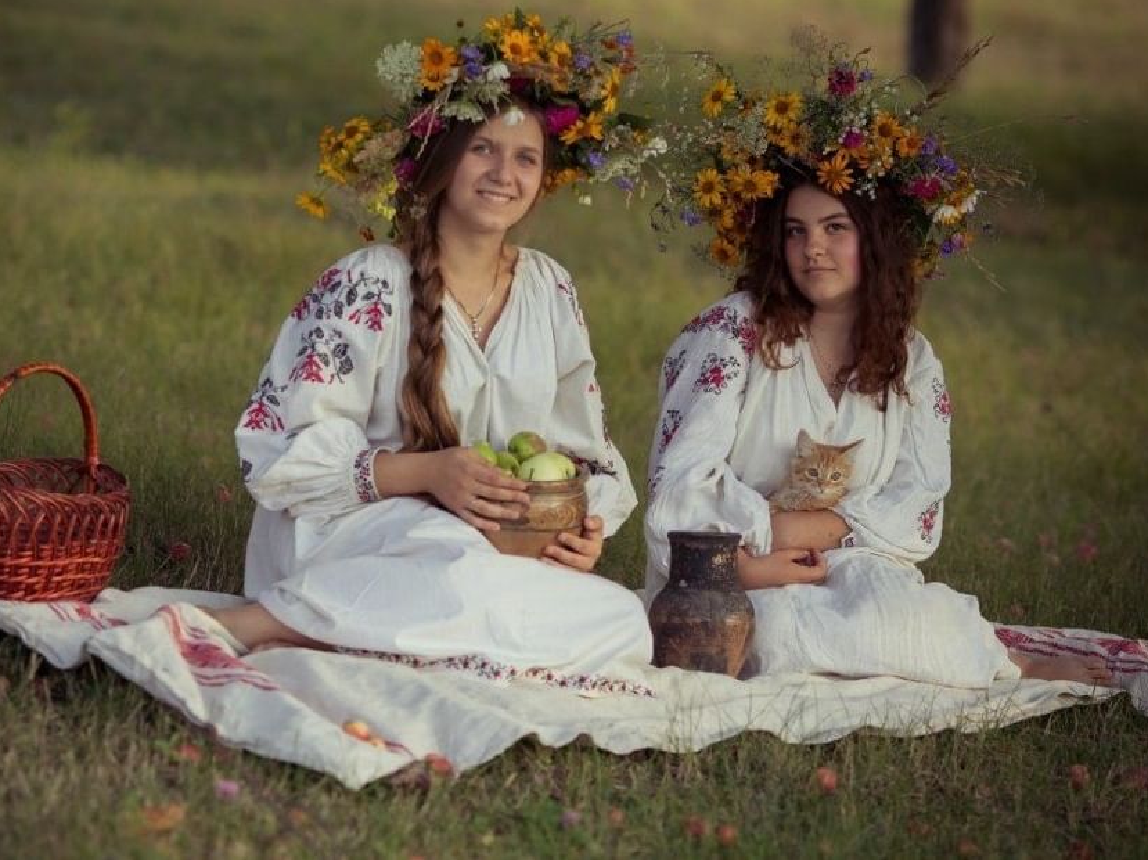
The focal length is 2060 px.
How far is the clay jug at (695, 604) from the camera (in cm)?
553.5
